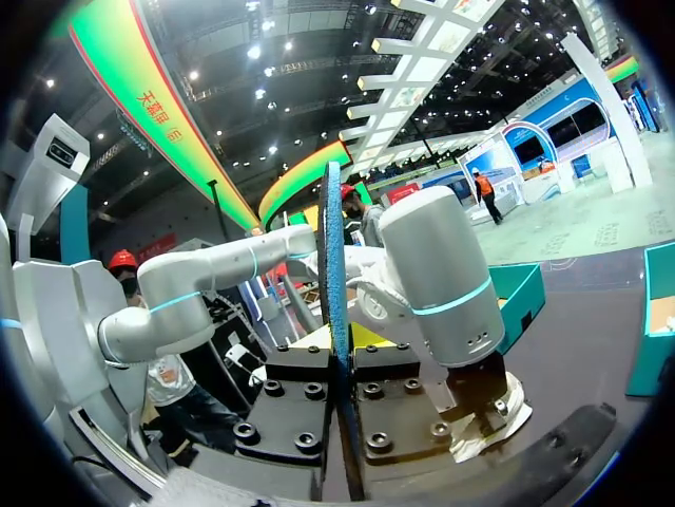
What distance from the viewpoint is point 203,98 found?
13.039 ft

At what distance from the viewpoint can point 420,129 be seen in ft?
26.774

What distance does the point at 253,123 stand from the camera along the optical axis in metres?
5.544

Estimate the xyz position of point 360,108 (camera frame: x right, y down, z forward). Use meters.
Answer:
(0.573, -4.383, 6.338)

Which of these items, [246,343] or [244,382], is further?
[246,343]

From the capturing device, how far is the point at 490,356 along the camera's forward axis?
18.7cm

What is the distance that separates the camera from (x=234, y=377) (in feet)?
5.548

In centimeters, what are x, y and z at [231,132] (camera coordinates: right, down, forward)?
(-328.5, -326.9, 546.3)

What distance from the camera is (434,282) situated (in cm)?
19.3

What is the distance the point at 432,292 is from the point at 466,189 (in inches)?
336.17

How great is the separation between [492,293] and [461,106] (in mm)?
10622

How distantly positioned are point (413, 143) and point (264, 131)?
5.790m

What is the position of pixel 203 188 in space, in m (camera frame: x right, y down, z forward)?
(-4.464, -1.747, 6.022)

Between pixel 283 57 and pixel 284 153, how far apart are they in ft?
11.646

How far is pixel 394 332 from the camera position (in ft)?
3.085

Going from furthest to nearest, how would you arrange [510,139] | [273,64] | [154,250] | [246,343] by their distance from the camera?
[154,250] → [510,139] → [273,64] → [246,343]

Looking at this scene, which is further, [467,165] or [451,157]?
[451,157]

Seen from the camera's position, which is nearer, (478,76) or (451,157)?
(478,76)

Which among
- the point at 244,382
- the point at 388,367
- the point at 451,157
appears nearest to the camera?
the point at 388,367

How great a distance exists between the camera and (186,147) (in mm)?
4466

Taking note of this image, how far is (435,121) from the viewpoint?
319.75 inches

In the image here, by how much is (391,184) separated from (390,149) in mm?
1464

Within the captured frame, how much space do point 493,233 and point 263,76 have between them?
6.693 meters
